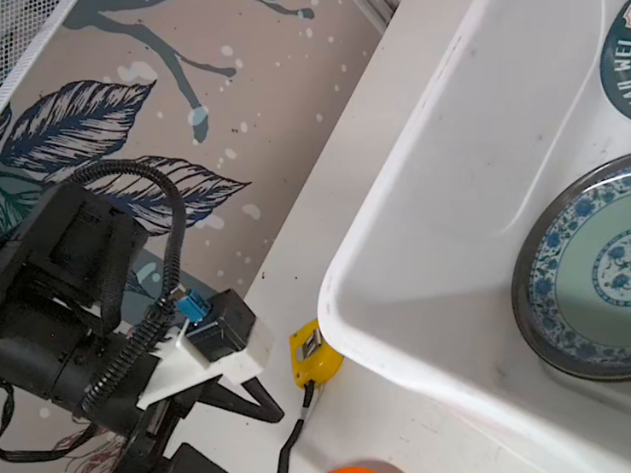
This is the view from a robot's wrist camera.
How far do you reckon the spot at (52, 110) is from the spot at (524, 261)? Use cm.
Approx. 53.0 centimetres

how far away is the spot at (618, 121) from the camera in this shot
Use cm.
Approx. 42.0 centimetres

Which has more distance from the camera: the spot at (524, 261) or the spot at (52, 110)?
The spot at (52, 110)

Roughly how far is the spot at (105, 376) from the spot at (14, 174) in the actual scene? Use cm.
Approx. 36.8 centimetres

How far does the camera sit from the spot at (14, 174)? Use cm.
Approx. 65.6 centimetres

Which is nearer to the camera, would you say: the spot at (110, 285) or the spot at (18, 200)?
The spot at (110, 285)

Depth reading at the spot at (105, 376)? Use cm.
Approx. 37.3 centimetres

